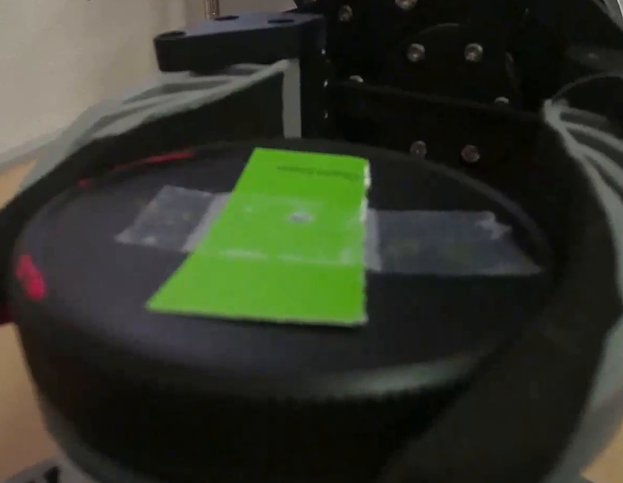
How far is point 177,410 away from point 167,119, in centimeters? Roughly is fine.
6 cm

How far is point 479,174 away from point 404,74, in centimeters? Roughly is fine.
3 cm

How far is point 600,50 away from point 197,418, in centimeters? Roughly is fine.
10 cm

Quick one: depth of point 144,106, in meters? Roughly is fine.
0.10 m

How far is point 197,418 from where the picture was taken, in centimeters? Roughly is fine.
5 cm

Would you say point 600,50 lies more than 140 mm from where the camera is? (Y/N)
N

